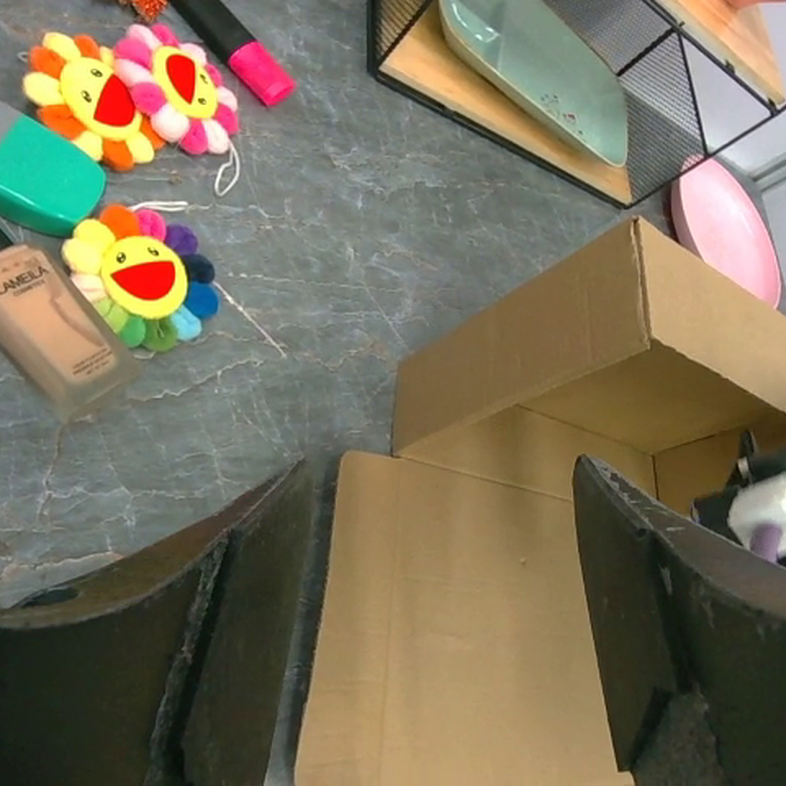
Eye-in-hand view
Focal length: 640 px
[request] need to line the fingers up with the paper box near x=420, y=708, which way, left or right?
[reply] left
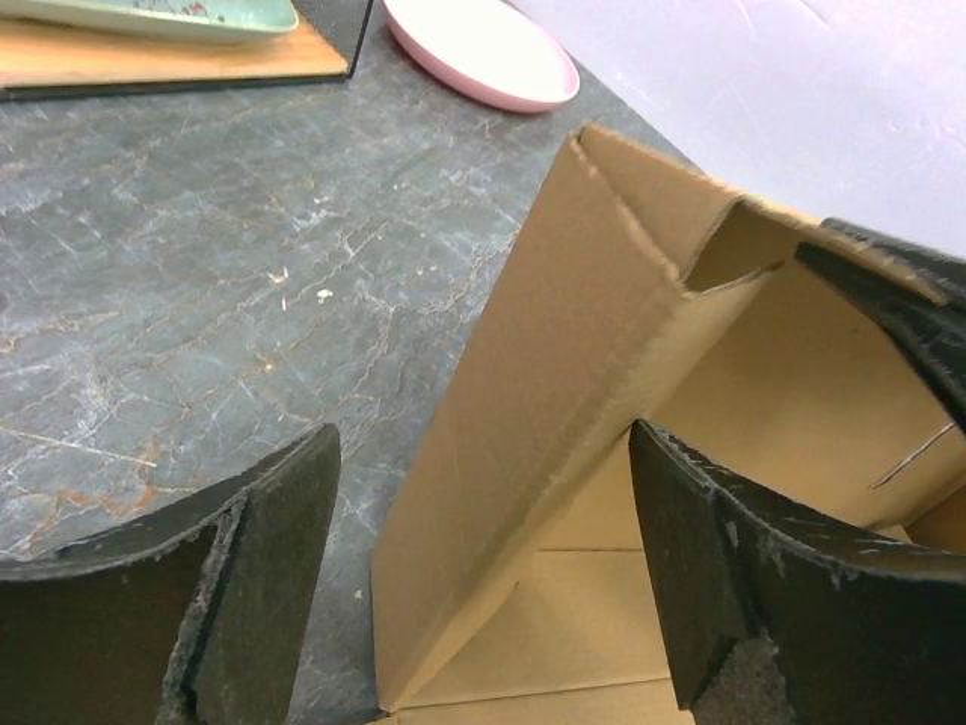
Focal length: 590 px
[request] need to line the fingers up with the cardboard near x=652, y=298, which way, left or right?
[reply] right
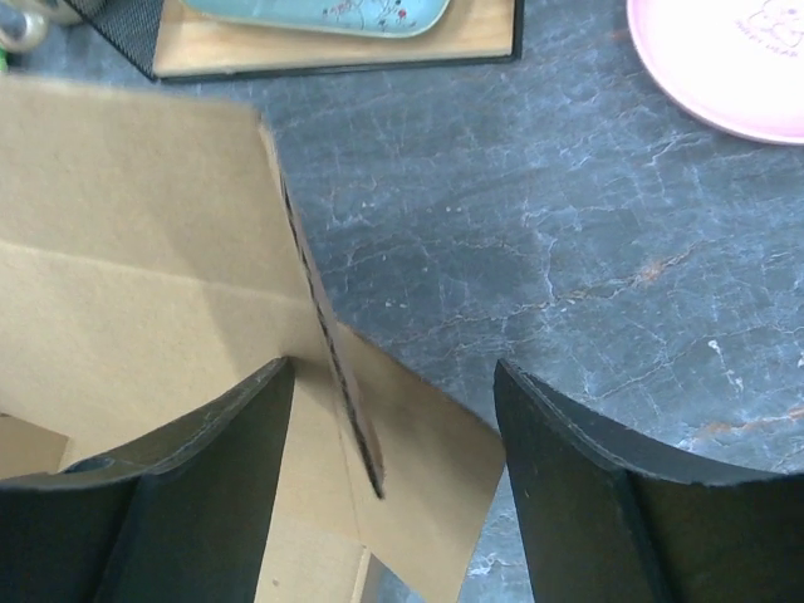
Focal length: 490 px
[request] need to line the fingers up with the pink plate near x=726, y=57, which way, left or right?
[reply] right
